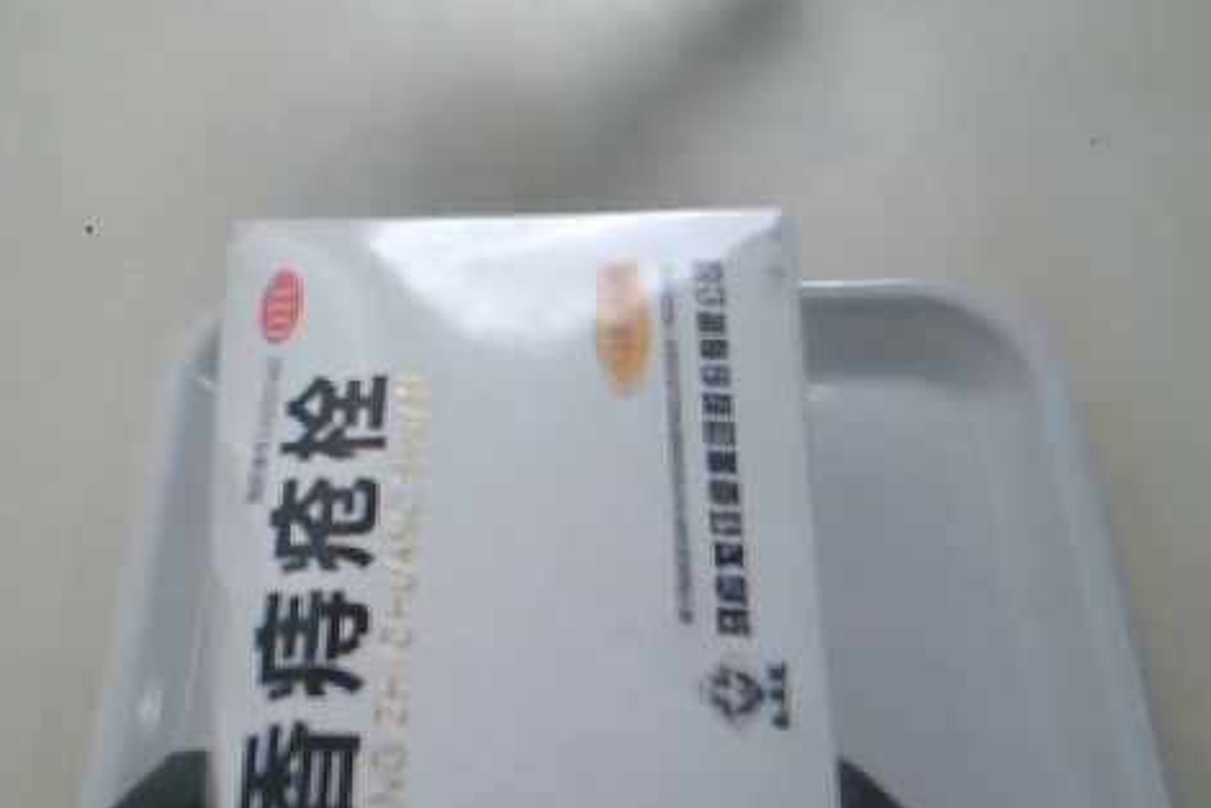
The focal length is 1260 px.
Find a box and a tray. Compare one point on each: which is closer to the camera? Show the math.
Box: at (515, 672), depth ≈ 9.9 cm
Tray: at (1004, 618), depth ≈ 24.9 cm
Comparison: 9.9 < 24.9
Answer: box
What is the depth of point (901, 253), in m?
0.294
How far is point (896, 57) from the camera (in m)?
0.324
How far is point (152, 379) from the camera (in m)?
0.284
